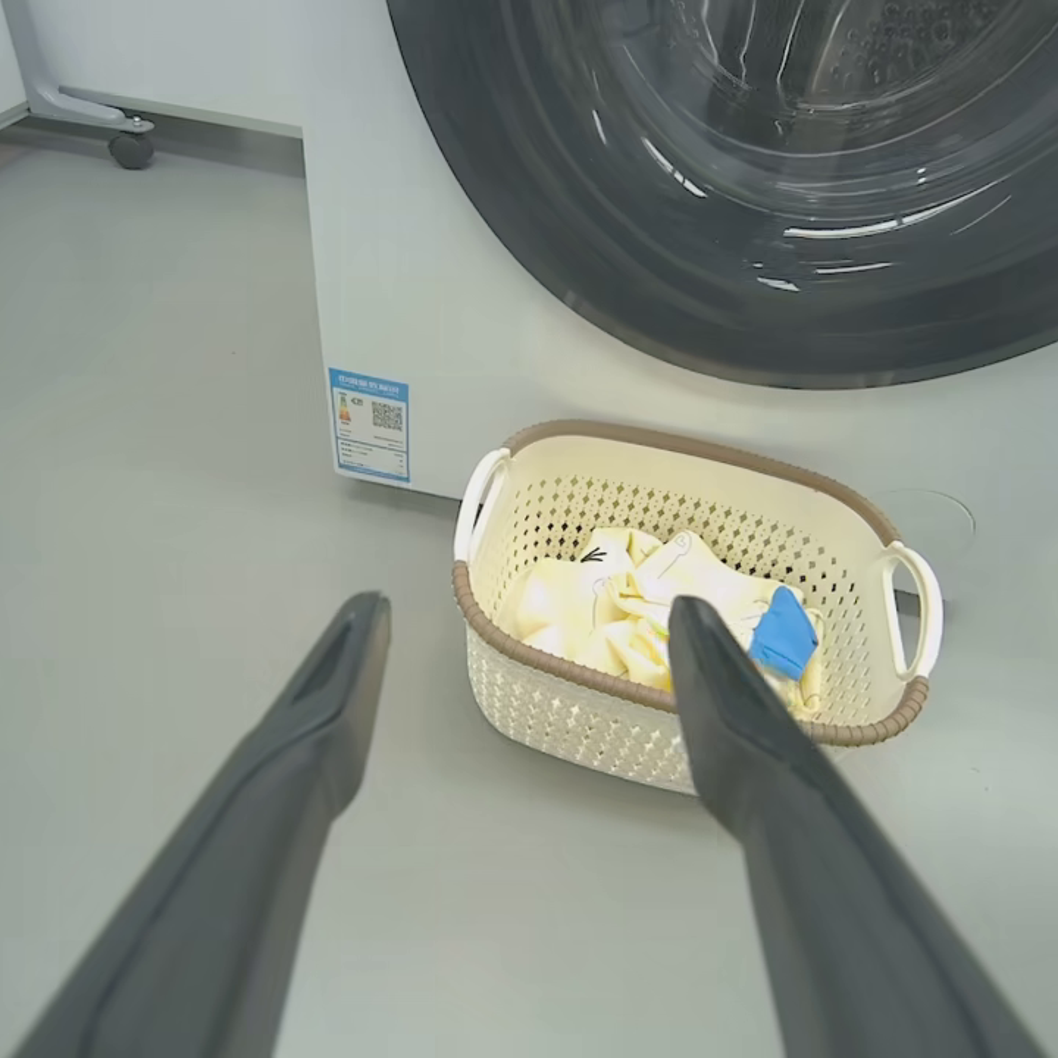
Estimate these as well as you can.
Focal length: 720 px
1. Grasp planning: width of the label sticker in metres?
0.068 meters
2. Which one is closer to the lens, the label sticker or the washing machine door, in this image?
Looks like the washing machine door.
